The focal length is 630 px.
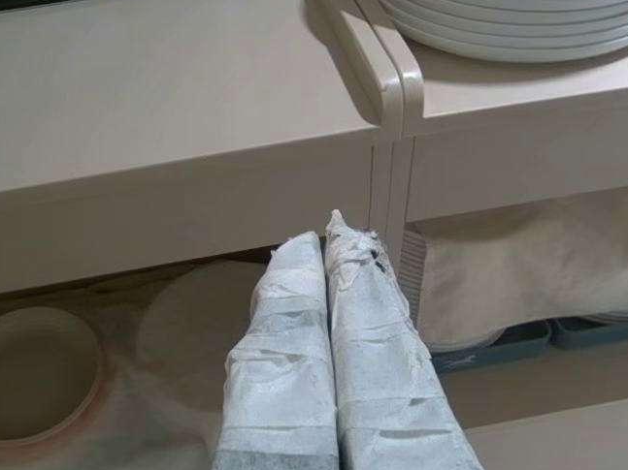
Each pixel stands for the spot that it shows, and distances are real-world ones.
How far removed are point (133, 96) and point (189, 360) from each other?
412 mm

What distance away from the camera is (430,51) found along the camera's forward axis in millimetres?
480

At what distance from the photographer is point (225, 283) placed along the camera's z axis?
2.817ft

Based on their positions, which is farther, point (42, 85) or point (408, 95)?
point (42, 85)

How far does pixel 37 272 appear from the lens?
44.3cm

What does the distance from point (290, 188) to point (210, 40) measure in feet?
0.523

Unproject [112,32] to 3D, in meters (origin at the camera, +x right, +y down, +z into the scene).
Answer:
(-0.172, -0.172, 0.529)

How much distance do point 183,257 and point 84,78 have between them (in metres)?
0.158

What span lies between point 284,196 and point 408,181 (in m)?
0.092

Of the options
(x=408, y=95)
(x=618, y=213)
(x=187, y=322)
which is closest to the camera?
(x=408, y=95)

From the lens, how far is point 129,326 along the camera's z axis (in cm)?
81.1

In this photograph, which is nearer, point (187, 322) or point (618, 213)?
point (618, 213)

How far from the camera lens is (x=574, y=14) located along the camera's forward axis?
432mm

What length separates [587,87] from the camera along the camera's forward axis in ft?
1.460

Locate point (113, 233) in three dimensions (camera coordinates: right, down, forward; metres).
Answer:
(-0.142, -0.002, 0.431)

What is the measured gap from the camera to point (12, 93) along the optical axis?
468 millimetres

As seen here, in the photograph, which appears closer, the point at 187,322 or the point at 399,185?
the point at 399,185

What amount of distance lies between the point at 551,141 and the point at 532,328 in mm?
428

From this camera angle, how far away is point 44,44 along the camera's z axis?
521 millimetres

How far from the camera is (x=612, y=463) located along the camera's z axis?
959 mm

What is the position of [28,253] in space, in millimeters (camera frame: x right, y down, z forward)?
(-202, 13, 427)

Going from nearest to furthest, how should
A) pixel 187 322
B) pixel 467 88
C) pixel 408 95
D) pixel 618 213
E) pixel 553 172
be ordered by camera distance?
pixel 408 95 → pixel 467 88 → pixel 553 172 → pixel 618 213 → pixel 187 322

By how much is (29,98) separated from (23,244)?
0.118 m
